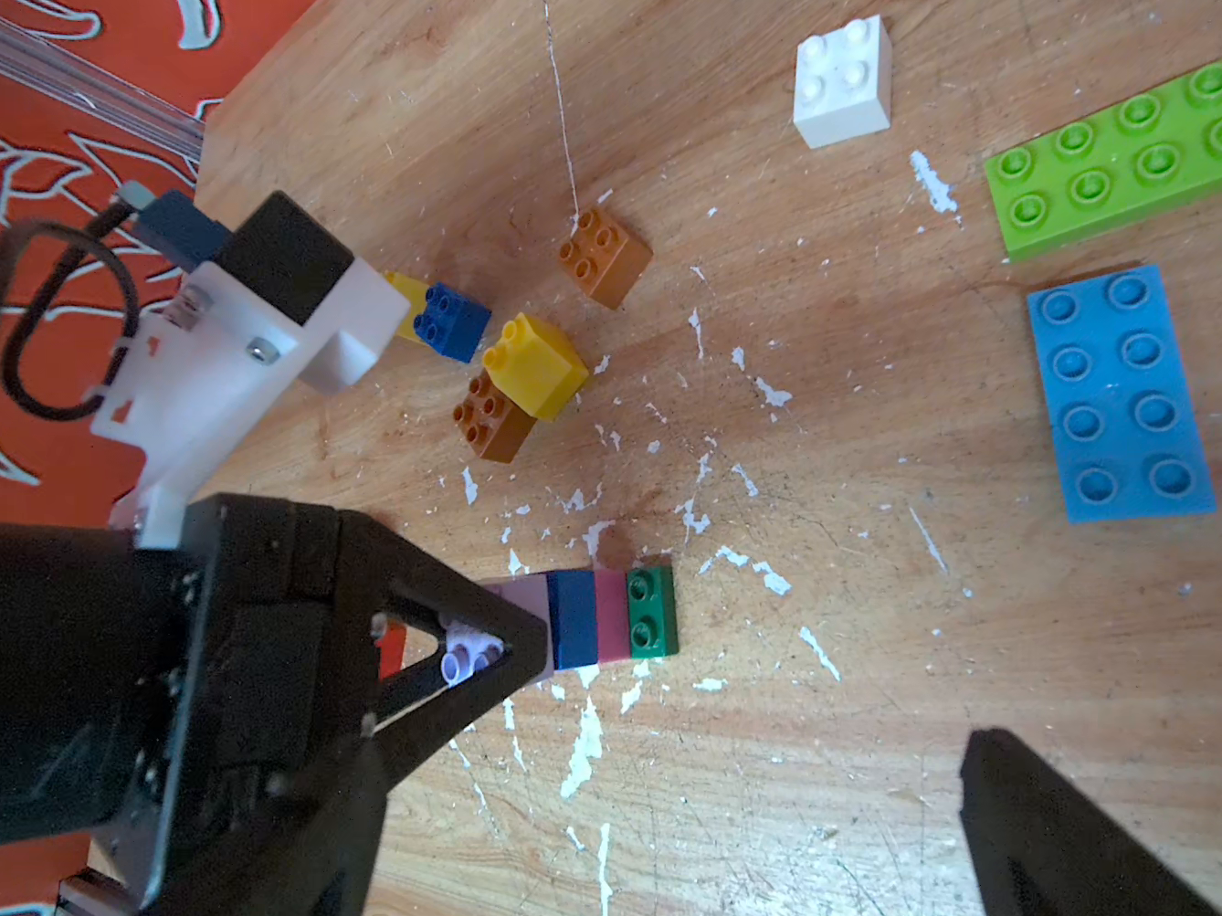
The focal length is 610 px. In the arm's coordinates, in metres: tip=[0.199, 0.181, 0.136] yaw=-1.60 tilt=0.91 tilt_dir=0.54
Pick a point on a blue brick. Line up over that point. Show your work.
Blue brick: at (1130, 454)
Going straight down, the gripper lands at: (898, 679)
Gap right in the picture ≈ 0.069 m
Gap up in the picture ≈ 0.058 m
Picture right, in the arm's axes = (cos(yaw), sin(yaw)) = (cos(-1.60), sin(-1.60)) = (-0.029, -1.000)
Picture up, in the arm's axes = (-sin(yaw), cos(yaw)) = (1.000, -0.029)
Move = gap right × picture right + gap up × picture up = 0.069 × (-0.029, -1.000) + 0.058 × (1.000, -0.029) = (0.056, -0.071) m
New position = tip + move = (0.199, 0.181) + (0.056, -0.071) = (0.255, 0.110) m
Distance to move = √(0.056² + (-0.071)²) = 0.090 m
Lined up to begin with (within 0.02 m)? 0.090 ≥ 0.02, so no
